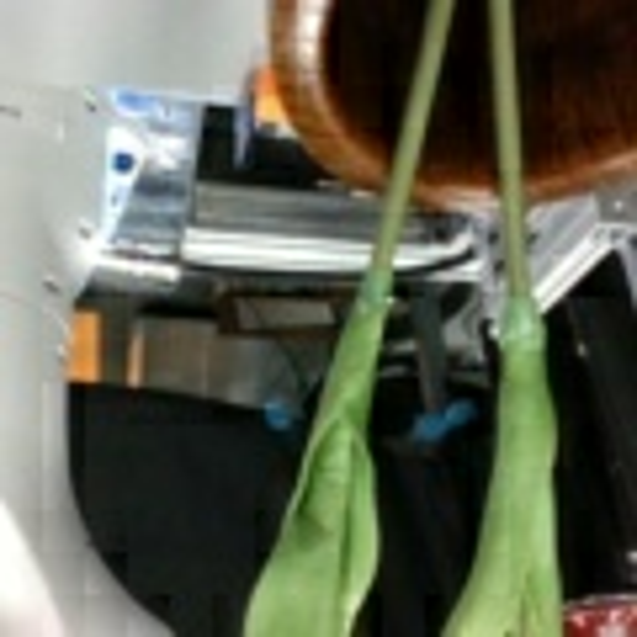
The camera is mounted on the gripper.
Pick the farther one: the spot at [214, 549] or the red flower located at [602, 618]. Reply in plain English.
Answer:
Of the pair the spot at [214, 549] and the red flower located at [602, 618], the one farther out is the red flower located at [602, 618].
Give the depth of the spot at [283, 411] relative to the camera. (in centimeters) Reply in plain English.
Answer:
The distance from the camera to the spot at [283, 411] is 123.8 cm.
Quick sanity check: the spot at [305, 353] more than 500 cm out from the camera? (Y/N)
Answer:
N
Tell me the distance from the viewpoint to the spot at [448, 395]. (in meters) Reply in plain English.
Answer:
Measured from the camera, the spot at [448, 395] is 1.343 m away.
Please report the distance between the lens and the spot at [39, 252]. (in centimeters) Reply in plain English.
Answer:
The estimated depth of the spot at [39, 252] from the camera is 42.3 cm.
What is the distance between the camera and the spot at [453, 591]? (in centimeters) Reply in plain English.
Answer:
The distance between the lens and the spot at [453, 591] is 123.3 cm.
